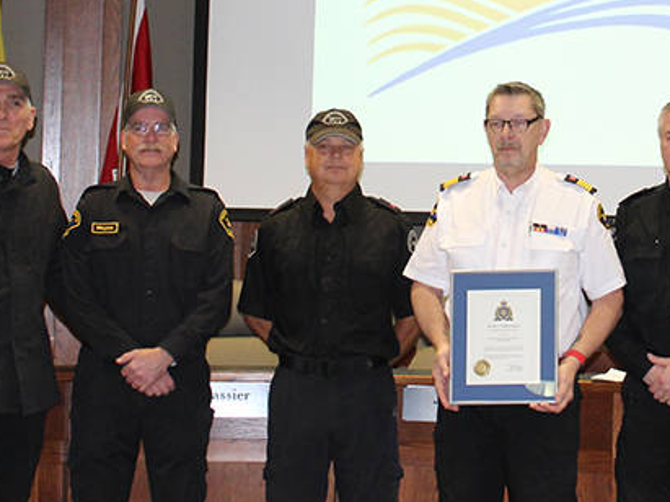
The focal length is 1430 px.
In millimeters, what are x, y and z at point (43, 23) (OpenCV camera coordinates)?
(-1366, -1079, 6975)

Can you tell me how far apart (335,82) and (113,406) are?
238 cm

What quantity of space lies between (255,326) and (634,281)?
3.97 ft

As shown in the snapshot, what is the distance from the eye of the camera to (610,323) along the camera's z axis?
160 inches

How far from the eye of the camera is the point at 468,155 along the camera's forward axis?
617 centimetres

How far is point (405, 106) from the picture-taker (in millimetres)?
6221

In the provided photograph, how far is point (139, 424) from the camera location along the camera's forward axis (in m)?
4.36

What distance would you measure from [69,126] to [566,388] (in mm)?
3632

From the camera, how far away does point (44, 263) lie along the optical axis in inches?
171

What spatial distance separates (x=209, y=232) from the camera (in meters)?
4.42

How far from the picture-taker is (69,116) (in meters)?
6.93

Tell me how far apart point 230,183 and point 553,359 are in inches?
106

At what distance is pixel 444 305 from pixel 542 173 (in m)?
0.49

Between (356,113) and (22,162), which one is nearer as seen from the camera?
(22,162)

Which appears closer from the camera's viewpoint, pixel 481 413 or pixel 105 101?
pixel 481 413

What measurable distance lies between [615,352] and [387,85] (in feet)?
8.00

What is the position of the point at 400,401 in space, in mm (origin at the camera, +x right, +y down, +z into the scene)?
(217, 496, 4710)

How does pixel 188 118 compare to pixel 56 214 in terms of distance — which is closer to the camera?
pixel 56 214

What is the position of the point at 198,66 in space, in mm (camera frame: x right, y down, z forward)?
(-593, -814, 6385)

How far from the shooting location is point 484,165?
20.3 feet

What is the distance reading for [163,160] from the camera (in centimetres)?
438
